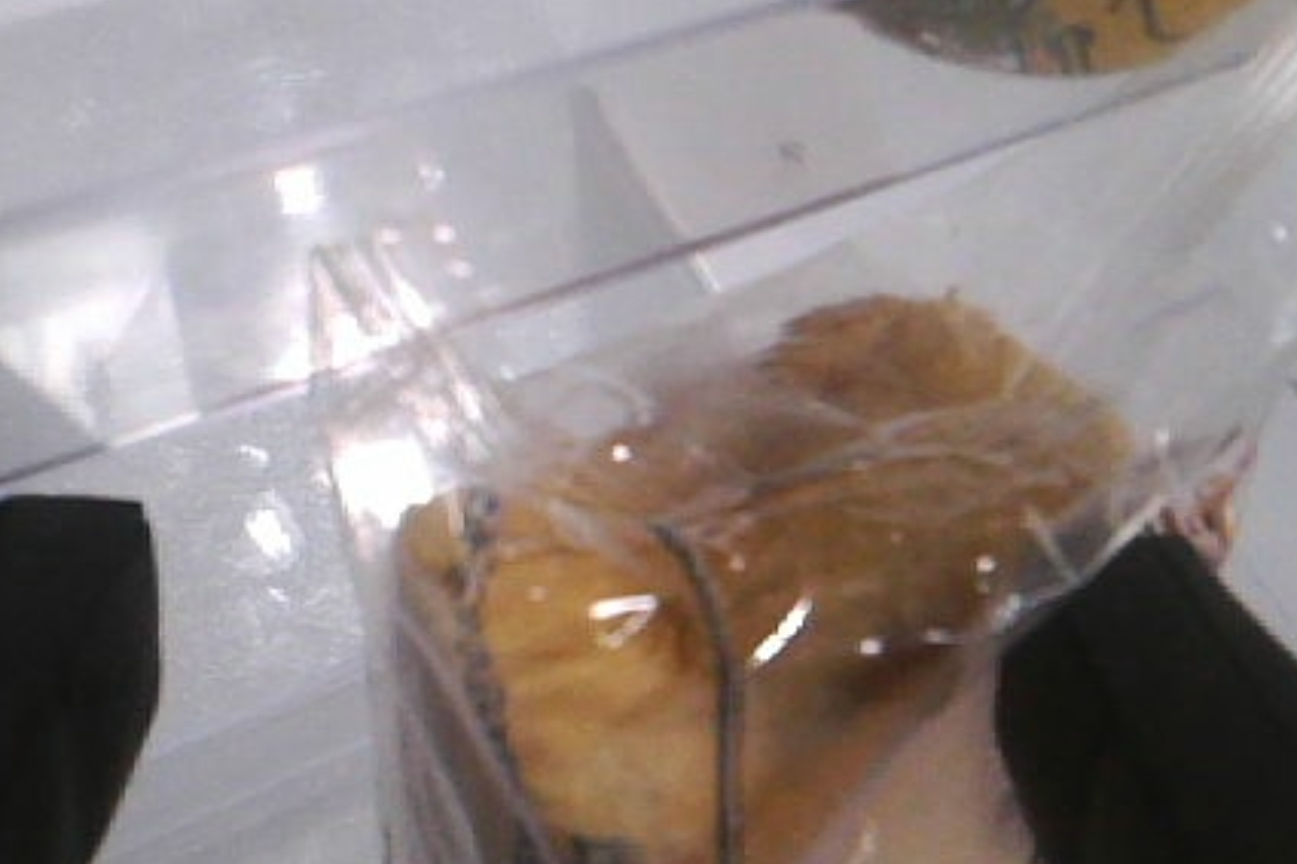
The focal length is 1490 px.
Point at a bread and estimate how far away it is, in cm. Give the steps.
Pixel: (709, 828)
Edges: (398, 685), (987, 685)
Size in the image = 987 - 398 = 589 px
True size ~ 4.1 cm
Distance = focal length * true size / size in the image = 1490 * 4.1 / 589 = 10.4 cm
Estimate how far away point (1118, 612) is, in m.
0.098
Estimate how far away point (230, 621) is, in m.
0.297
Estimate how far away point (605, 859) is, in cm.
9.3
